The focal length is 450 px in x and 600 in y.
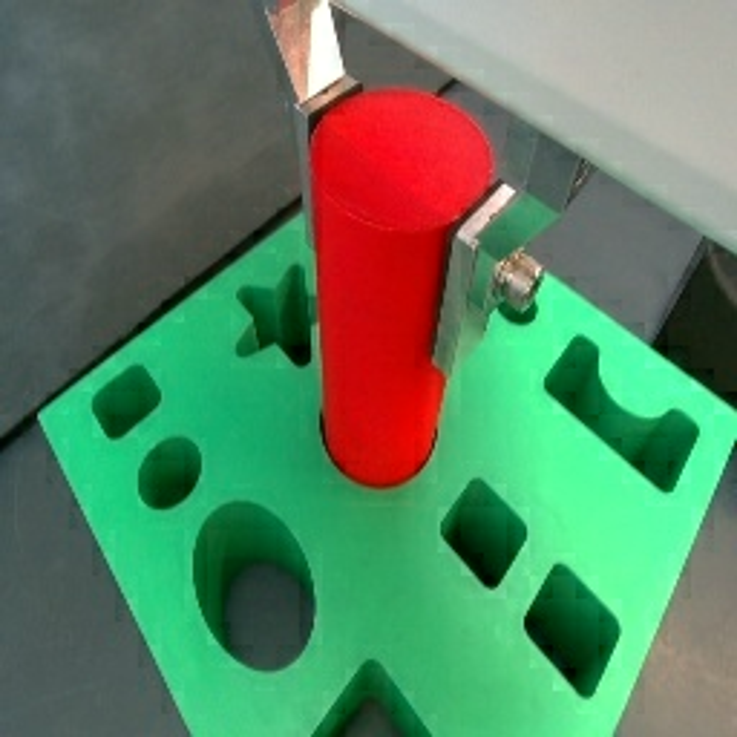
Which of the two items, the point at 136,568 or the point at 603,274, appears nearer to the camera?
the point at 136,568

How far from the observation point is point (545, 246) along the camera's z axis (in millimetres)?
338

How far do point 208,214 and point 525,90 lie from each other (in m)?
0.267

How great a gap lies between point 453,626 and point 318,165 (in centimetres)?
12.5

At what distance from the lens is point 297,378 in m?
0.212

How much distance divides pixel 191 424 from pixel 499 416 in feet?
0.451

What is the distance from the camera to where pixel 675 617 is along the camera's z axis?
209 mm

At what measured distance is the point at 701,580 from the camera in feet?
0.712

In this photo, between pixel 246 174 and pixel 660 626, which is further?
pixel 246 174

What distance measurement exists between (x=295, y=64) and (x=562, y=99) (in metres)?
0.082

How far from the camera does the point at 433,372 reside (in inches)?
5.76

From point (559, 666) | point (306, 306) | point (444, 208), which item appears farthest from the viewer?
point (306, 306)

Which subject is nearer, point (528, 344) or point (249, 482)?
point (249, 482)

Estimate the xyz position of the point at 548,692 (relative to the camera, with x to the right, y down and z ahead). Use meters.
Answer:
(0.063, 0.081, 0.150)

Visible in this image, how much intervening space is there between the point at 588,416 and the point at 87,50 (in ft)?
1.006

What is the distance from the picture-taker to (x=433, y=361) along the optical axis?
13.9 centimetres

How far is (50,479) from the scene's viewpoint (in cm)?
24.0

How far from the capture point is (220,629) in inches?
7.68

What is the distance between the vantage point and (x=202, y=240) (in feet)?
0.989

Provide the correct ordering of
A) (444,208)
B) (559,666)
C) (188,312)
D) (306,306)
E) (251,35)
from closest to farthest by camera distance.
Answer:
(444,208) < (559,666) < (188,312) < (306,306) < (251,35)

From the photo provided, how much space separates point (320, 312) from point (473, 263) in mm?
54

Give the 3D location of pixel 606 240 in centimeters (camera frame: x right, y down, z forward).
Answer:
(18.8, -7.5, 34.2)

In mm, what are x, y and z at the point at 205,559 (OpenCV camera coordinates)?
(-63, 58, 183)
